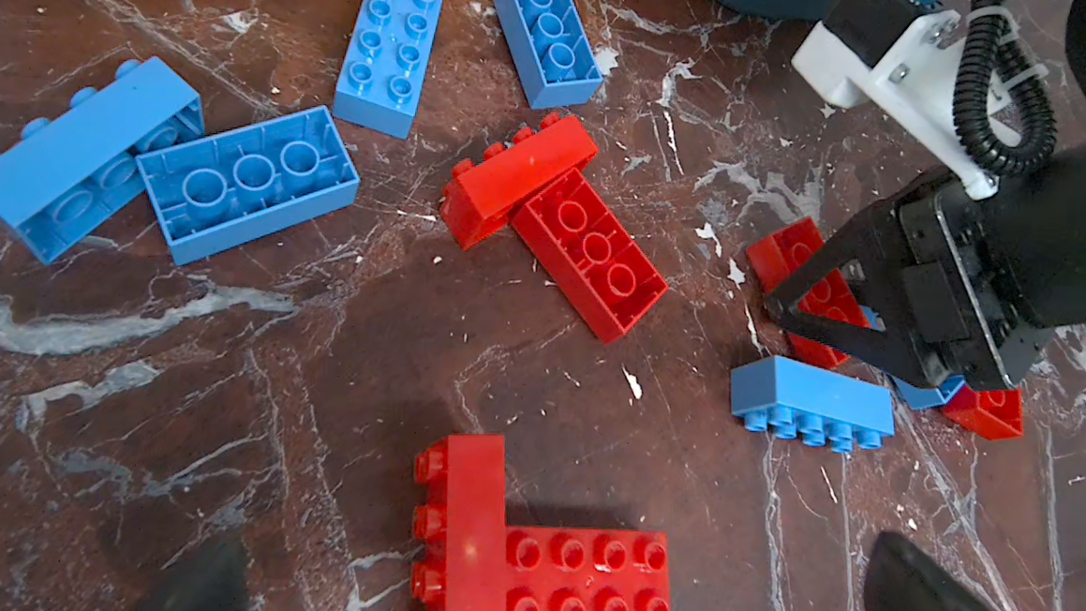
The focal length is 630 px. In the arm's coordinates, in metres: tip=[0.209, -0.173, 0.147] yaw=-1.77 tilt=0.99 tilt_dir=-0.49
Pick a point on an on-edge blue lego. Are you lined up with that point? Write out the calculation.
On-edge blue lego: at (60, 184)
Going straight down, the gripper lands at: (378, 565)
Offset right in the image: about -0.109 m
Offset up in the image: about 0.096 m
Image right, in the arm's axes = (cos(yaw), sin(yaw)) = (cos(-1.77), sin(-1.77)) = (-0.198, -0.980)
Image up, in the arm's axes = (-sin(yaw), cos(yaw)) = (0.980, -0.198)
Move = offset right * image right + offset up * image up = -0.109 * (-0.198, -0.980) + 0.096 * (0.980, -0.198) = (0.116, 0.088) m
Goal = tip + move = (0.209, -0.173) + (0.116, 0.088) = (0.325, -0.085) m
Distance to move = sqrt(0.116^2 + 0.088^2) = 0.146 m
Lined up (within 0.02 m)? 0.146 >= 0.02, so no
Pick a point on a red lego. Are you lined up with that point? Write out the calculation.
Red lego: at (566, 223)
Going straight down, the gripper lands at: (378, 565)
Offset right in the image: about 0.063 m
Offset up in the image: about 0.122 m
Image right, in the arm's axes = (cos(yaw), sin(yaw)) = (cos(-1.77), sin(-1.77)) = (-0.198, -0.980)
Image up, in the arm's axes = (-sin(yaw), cos(yaw)) = (0.980, -0.198)
Move = offset right * image right + offset up * image up = 0.063 * (-0.198, -0.980) + 0.122 * (0.980, -0.198) = (0.107, -0.086) m
Goal = tip + move = (0.209, -0.173) + (0.107, -0.086) = (0.316, -0.259) m
Distance to move = sqrt(0.107^2 + (-0.086)^2) = 0.137 m
Lined up (within 0.02 m)? 0.137 >= 0.02, so no
